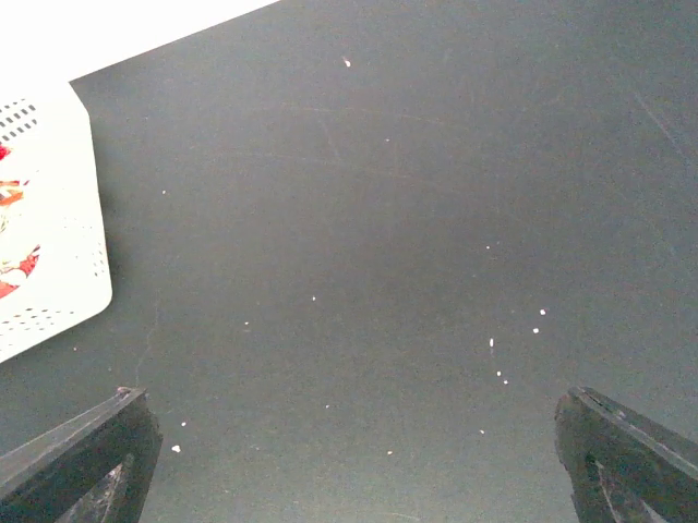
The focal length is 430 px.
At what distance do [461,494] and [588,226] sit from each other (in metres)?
0.204

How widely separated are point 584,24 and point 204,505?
504 millimetres

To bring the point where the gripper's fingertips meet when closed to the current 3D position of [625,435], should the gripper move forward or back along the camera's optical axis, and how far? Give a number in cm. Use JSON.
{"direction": "back", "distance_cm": 2.5}

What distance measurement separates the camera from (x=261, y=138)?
1.388 ft

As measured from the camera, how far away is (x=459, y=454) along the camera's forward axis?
27.1cm

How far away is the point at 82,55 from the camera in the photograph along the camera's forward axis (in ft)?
1.727

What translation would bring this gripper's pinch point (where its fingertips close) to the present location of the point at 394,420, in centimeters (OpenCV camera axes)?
(3.1, 7.4, 19.4)

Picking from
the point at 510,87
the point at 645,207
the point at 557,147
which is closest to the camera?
the point at 645,207

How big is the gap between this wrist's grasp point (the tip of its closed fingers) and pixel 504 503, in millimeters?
216

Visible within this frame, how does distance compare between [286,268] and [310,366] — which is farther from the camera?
[286,268]

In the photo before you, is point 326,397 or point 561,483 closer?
point 561,483

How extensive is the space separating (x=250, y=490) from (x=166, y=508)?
2.64 inches

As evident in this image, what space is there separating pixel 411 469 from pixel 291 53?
41.8 cm

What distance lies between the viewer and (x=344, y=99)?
415mm

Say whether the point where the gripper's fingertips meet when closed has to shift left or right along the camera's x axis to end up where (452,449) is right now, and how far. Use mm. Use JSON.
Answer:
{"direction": "right", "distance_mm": 66}

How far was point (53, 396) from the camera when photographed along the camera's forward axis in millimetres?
369

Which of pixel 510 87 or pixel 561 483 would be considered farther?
pixel 510 87

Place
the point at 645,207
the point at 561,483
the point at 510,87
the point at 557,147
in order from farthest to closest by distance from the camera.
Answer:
the point at 510,87
the point at 557,147
the point at 645,207
the point at 561,483

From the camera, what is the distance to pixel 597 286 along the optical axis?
289 millimetres

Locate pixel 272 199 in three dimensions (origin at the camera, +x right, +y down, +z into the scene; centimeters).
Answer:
(-6.6, -5.7, 39.0)

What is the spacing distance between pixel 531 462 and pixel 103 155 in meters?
0.507

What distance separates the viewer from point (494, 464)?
264mm

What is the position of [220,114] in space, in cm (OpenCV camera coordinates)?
(-13.2, -15.7, 45.2)

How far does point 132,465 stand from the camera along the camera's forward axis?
0.085m

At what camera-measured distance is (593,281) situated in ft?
0.954

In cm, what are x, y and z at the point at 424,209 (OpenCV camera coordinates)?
(6.5, -4.3, 34.5)

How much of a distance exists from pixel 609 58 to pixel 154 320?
1.479 feet
